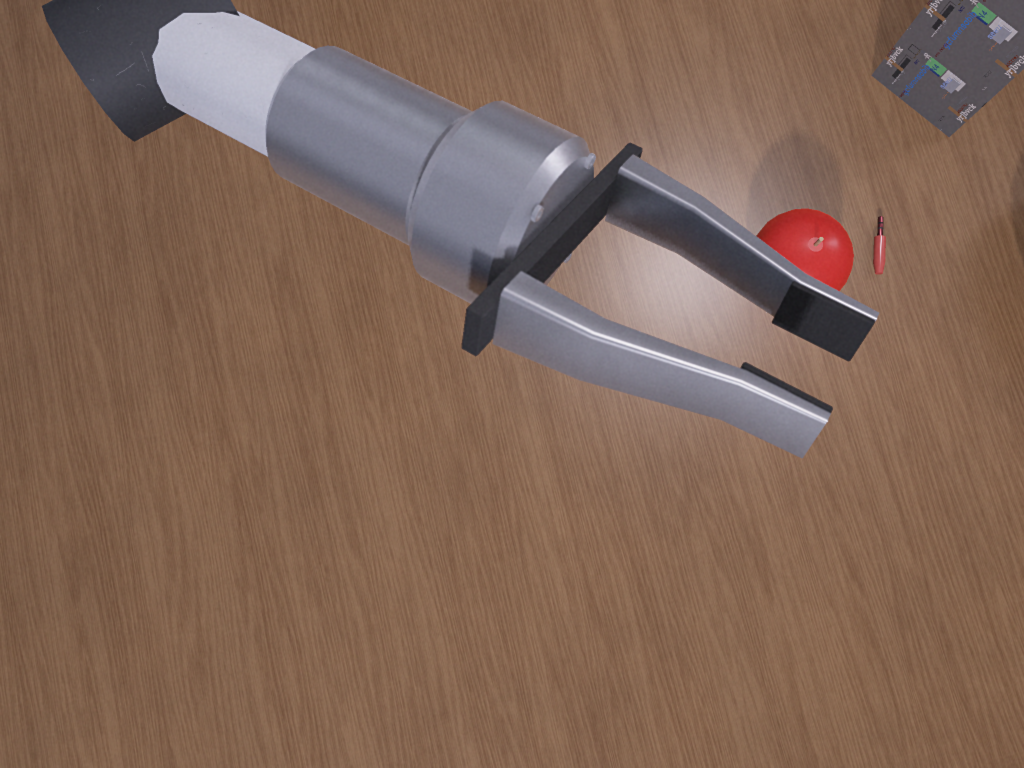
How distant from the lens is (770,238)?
1.743 ft

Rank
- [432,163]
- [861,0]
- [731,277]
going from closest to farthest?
[432,163] → [731,277] → [861,0]

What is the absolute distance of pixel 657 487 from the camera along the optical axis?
1.818 ft

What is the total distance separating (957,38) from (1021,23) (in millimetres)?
43

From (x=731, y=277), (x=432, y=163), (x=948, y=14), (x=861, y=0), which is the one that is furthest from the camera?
(x=861, y=0)

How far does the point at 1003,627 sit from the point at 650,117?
390 millimetres

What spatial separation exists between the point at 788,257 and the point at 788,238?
0.01 m

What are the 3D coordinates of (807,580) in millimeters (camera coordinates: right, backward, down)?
(181, -544, 121)

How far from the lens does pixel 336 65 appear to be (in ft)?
0.96

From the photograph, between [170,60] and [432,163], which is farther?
[170,60]

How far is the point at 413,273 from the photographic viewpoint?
0.58m

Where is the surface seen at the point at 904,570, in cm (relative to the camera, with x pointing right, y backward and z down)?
(24.1, -54.4, 11.5)

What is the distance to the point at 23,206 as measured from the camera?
0.59 meters

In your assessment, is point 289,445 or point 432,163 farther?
point 289,445

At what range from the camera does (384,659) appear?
1.769 ft

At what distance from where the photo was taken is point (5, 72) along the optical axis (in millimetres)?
604

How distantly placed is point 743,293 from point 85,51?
24.1 cm

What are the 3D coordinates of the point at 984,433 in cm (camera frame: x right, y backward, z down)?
(29.7, -55.7, 3.1)

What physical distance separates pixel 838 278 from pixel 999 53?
0.15m

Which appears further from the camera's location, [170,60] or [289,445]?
[289,445]

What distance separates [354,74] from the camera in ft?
0.96

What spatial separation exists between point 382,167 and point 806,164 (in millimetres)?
393

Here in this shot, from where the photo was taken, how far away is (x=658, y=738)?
0.53m
